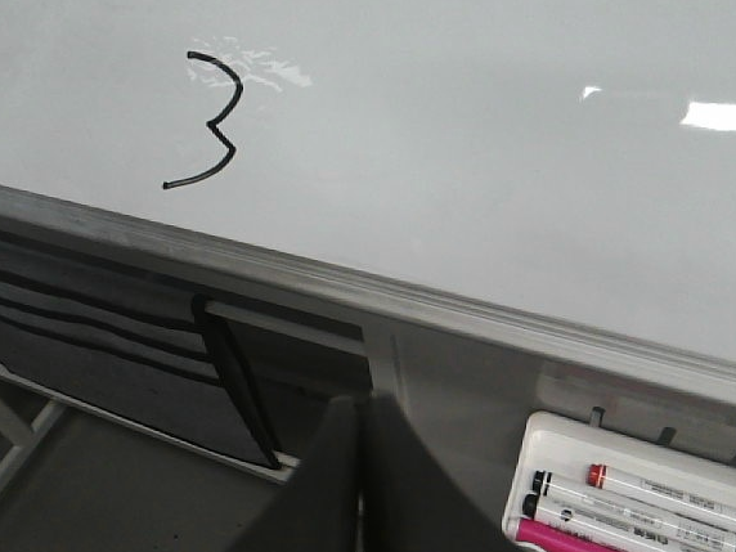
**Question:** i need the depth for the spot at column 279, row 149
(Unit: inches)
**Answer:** 12.5 inches

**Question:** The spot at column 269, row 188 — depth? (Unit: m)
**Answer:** 0.325 metres

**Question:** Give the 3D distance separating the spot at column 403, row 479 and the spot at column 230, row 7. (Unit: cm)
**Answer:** 28.3 centimetres

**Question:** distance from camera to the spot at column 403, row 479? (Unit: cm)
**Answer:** 8.4 centimetres

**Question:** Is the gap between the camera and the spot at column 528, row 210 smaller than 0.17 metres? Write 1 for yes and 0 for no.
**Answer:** 0

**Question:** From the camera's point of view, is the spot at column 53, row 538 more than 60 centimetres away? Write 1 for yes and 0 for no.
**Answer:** 1

